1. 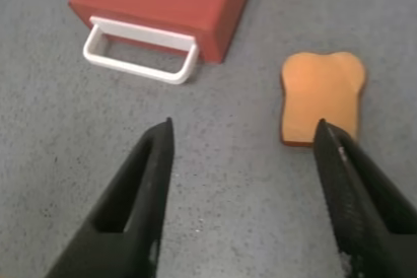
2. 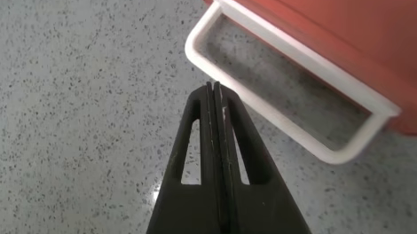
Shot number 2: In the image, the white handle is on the right.
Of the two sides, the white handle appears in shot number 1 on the left.
